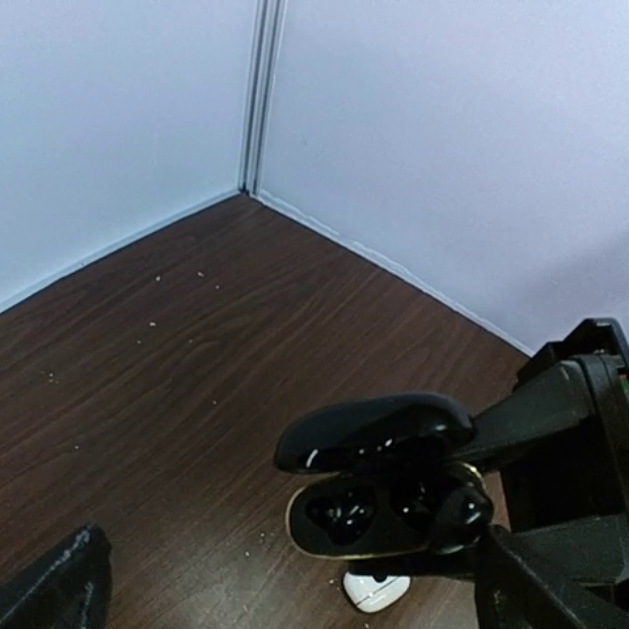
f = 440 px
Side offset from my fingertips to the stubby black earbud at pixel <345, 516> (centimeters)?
right: 1.3 centimeters
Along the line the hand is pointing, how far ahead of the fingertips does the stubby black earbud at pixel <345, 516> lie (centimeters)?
1.3 centimeters
